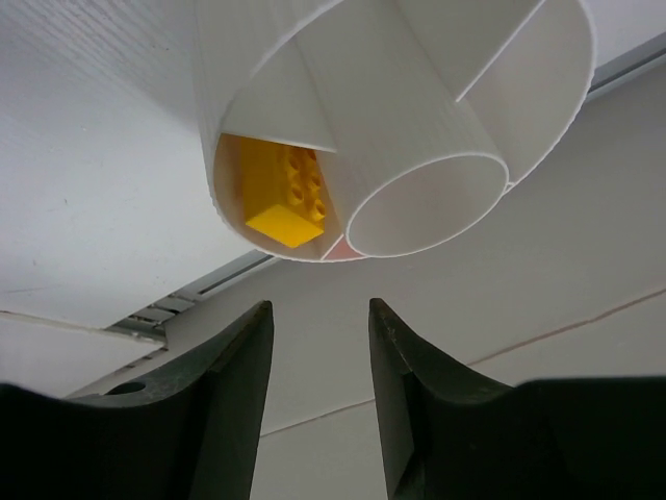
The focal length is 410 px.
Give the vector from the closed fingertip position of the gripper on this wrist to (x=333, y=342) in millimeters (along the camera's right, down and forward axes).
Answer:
(4, 68, 253)

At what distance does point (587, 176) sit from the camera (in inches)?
13.69

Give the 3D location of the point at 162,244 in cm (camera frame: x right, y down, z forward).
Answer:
(-13.5, -0.7, 32.2)

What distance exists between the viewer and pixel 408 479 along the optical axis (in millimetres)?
69

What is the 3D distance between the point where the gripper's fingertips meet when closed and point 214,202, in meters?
0.054

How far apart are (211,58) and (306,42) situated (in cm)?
5.5

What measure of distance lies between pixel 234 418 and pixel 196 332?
1.339ft

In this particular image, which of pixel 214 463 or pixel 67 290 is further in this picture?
pixel 67 290

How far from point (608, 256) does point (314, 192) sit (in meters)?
0.271

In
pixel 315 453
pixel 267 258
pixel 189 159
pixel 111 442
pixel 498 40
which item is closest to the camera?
pixel 111 442

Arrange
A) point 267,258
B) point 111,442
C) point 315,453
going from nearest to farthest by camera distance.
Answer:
point 111,442
point 315,453
point 267,258

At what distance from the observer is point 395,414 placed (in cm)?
7.6

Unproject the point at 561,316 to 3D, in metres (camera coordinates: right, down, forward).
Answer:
(0.182, 0.051, 0.329)

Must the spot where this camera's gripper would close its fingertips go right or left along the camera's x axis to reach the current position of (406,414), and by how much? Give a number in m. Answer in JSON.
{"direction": "right", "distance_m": 0.016}

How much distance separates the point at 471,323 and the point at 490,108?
21.9 cm

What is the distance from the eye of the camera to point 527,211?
1.185 feet

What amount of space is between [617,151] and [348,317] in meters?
0.276

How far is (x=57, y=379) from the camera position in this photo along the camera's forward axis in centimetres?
48.0

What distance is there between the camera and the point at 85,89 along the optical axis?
0.643ft

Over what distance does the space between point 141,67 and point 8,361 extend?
0.373 meters

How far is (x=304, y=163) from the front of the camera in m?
0.188

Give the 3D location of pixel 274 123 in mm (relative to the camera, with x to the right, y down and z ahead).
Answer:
(-20, -42, 133)

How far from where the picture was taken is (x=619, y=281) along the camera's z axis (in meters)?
0.319

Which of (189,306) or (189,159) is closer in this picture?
(189,159)

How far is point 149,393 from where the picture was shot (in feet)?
0.222

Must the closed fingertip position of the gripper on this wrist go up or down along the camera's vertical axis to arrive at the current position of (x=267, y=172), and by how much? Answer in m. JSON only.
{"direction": "up", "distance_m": 0.054}

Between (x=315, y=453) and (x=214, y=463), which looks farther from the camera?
(x=315, y=453)
